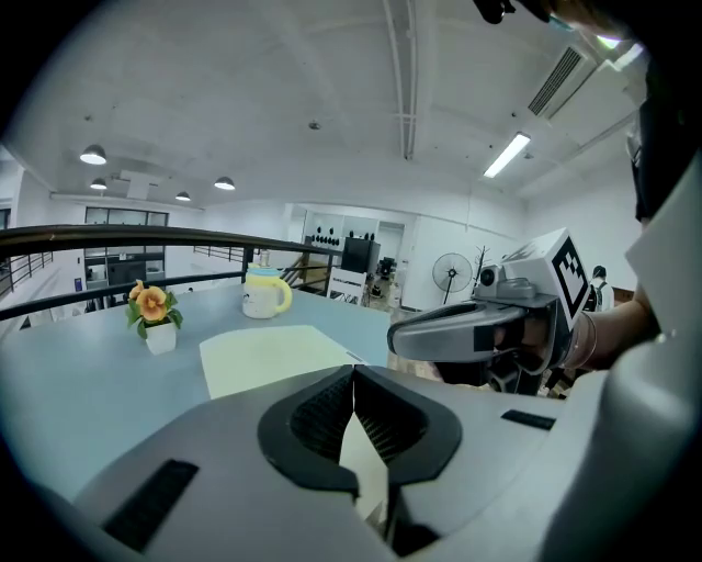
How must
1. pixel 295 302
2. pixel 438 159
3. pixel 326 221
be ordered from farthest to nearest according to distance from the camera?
pixel 326 221
pixel 438 159
pixel 295 302

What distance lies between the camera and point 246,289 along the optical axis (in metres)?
0.465

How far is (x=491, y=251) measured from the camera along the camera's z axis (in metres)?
2.984

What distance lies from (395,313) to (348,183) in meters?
3.127

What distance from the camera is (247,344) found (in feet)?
0.916

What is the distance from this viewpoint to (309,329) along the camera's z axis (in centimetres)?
38.0

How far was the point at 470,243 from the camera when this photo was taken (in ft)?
10.182

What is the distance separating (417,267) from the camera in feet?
11.459

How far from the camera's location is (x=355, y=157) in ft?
11.111

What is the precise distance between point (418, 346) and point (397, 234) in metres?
5.314

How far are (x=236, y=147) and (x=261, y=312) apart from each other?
4935 millimetres

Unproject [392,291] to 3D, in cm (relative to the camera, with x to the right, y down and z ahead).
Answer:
(99.9, 20.9, 397.7)

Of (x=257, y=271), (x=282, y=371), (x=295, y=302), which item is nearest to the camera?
(x=282, y=371)

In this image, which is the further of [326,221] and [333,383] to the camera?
[326,221]

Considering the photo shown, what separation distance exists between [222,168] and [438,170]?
611.5 cm

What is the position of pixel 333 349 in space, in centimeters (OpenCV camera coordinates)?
(-3.5, 13.6, 32.2)

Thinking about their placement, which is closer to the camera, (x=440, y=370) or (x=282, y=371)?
(x=440, y=370)

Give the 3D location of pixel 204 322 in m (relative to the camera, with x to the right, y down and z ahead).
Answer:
(-0.417, 0.112, 0.374)

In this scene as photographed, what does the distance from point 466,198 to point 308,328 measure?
165.33 inches

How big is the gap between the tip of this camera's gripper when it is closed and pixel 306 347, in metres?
0.243

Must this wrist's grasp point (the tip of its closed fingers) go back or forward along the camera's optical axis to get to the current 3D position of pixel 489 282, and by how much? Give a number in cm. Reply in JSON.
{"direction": "forward", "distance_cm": 2.8}

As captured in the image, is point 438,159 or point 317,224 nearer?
point 438,159

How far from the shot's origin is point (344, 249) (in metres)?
2.165

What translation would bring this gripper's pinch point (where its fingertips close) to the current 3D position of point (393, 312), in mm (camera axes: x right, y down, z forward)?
(894, 579, 3360)

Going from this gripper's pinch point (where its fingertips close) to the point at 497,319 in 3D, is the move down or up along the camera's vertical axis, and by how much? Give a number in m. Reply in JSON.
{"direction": "up", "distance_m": 0.027}

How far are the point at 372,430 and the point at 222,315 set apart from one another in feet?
1.820

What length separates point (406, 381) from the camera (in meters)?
0.079
